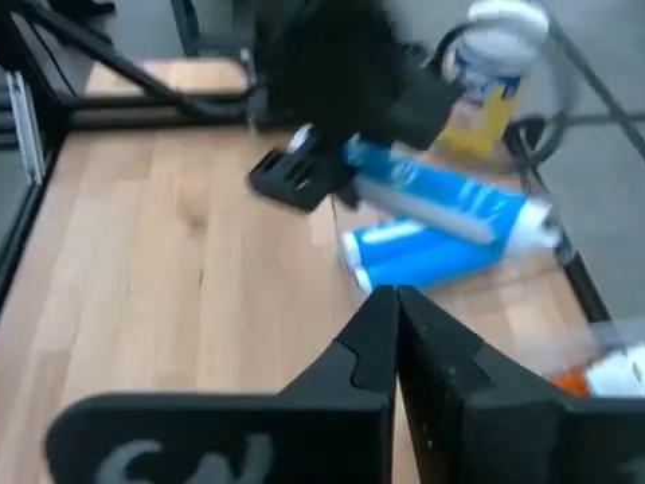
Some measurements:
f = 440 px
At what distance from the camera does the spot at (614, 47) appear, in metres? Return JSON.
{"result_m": 2.432}

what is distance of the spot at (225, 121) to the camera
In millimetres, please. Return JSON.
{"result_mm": 726}

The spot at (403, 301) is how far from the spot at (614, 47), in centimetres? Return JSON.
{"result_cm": 309.8}

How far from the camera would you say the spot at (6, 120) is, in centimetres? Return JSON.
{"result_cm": 70.8}

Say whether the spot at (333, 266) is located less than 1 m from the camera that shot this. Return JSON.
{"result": true}

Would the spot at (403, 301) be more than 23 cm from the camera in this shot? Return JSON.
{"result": false}

